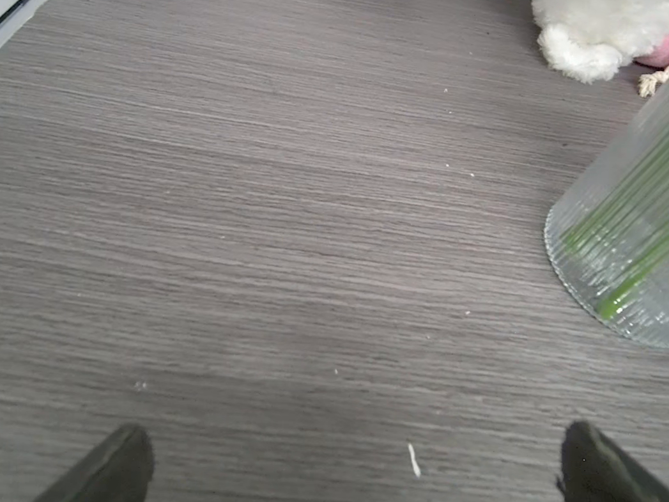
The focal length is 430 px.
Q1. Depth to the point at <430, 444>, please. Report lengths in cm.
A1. I'd estimate 16.1cm.

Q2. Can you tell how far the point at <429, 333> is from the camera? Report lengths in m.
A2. I'd say 0.184m.

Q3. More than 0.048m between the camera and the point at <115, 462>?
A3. yes

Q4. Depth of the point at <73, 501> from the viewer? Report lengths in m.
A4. Its depth is about 0.079m.

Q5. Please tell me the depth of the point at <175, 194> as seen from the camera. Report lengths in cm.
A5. It's roughly 20.8cm from the lens.

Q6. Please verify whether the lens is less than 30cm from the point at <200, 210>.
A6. yes

